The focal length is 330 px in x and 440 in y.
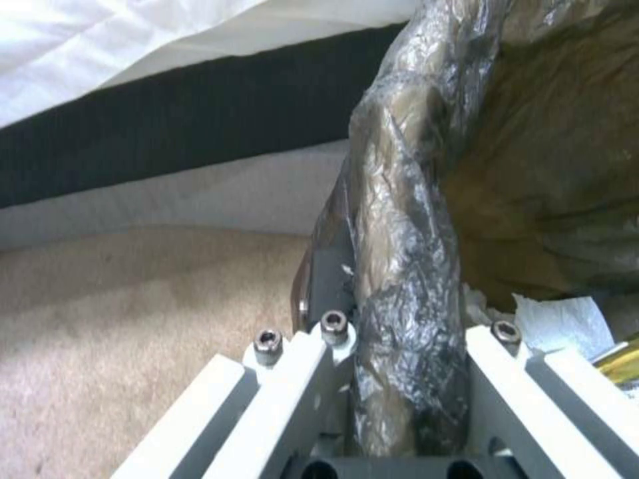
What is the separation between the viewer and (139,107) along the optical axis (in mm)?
413

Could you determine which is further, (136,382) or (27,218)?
(27,218)

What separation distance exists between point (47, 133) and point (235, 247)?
0.312 meters

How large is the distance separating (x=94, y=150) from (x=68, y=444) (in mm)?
331

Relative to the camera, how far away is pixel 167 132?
0.442m

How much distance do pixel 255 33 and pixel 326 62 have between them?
0.299 ft

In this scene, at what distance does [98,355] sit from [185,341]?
0.491 ft

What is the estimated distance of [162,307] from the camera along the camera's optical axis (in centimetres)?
58.5

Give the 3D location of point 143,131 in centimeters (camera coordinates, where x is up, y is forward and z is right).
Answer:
(11.2, 43.7, -23.9)

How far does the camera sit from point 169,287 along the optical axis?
0.606 meters

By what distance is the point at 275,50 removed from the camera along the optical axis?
0.388 metres

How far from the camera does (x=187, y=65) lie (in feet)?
1.266

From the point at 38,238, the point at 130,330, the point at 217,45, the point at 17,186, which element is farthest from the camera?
the point at 38,238

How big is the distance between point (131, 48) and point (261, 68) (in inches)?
5.52

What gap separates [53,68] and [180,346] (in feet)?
1.125

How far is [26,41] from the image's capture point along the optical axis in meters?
0.300

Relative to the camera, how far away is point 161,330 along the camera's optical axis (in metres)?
0.561

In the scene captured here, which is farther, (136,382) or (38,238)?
(38,238)

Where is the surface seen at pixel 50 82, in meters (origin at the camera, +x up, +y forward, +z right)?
(0.122, 0.328, -0.274)

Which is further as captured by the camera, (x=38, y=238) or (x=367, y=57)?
(x=38, y=238)

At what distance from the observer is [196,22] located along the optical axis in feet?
1.030

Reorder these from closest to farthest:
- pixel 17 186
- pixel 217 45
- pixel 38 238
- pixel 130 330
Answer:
pixel 217 45
pixel 17 186
pixel 130 330
pixel 38 238

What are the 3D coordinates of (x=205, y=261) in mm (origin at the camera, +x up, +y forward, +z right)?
(-28, 629, -222)
